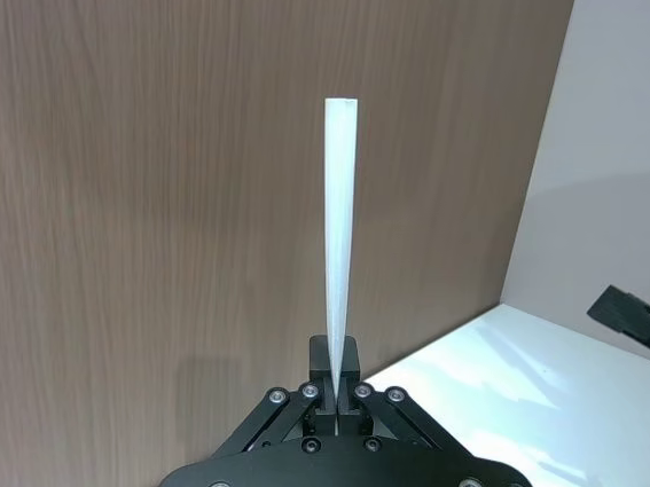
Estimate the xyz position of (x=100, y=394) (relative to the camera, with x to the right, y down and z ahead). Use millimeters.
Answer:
(-137, 92, 269)

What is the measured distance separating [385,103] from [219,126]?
0.164 metres

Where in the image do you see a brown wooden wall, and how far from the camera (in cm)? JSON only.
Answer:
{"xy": [180, 205], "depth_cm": 26.9}

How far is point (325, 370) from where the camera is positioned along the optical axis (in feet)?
0.483

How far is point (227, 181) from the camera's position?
11.35 inches

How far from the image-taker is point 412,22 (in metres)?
0.375

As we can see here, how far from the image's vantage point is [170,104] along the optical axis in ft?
0.808

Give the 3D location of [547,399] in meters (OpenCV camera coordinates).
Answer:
(0.259, 0.182, 0.523)

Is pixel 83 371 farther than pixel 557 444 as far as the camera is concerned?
No

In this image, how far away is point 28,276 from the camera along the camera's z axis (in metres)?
0.219

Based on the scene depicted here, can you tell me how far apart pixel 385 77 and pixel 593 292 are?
50.2cm

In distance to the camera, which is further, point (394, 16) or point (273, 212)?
point (394, 16)

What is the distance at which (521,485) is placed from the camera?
9.6 centimetres

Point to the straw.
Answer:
(339, 261)

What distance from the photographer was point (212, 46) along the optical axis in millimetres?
254

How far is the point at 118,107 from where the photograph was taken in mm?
227

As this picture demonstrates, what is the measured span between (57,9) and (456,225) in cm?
45.5

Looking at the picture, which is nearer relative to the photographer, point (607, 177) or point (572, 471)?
point (572, 471)

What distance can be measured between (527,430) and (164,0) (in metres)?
0.491
